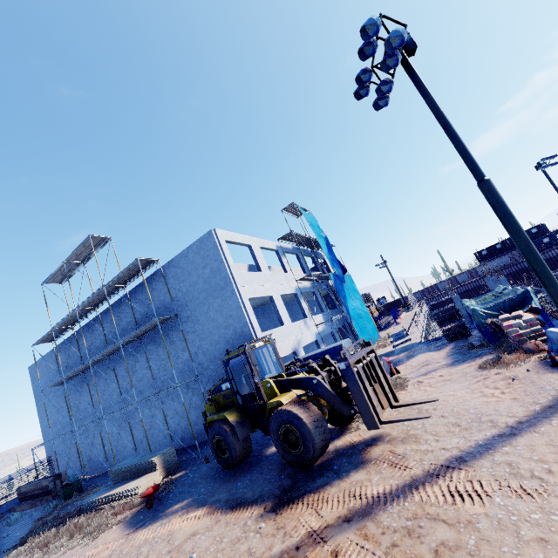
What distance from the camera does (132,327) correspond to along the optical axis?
20812mm

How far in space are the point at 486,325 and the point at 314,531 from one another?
446 inches

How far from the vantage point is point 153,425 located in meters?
19.8

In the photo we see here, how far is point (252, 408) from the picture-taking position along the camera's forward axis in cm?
1115

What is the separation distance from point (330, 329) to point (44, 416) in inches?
1156

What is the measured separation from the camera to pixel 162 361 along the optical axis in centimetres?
1927

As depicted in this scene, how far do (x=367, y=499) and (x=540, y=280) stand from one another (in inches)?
278

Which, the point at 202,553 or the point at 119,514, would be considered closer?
the point at 202,553

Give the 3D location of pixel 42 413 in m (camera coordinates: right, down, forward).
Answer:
(-23.49, 13.37, 27.69)

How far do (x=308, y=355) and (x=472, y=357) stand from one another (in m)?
7.47

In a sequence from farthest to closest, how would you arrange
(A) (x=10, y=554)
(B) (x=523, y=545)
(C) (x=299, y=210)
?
(C) (x=299, y=210) > (A) (x=10, y=554) > (B) (x=523, y=545)

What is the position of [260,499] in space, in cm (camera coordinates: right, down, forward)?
(-55, 644, 816)

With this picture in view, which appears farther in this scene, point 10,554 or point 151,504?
point 10,554

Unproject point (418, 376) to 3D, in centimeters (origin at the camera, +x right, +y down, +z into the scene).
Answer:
(658, 460, 1320)

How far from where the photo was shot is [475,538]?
14.0ft

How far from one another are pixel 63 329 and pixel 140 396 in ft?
31.8

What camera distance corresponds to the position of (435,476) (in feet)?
19.7

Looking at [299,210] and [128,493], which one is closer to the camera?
[128,493]

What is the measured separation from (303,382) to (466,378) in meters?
6.37

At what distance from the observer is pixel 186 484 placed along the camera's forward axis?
11.9m

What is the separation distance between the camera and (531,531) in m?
4.04

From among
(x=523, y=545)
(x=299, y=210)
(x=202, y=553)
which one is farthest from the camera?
(x=299, y=210)

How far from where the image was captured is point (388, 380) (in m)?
9.21
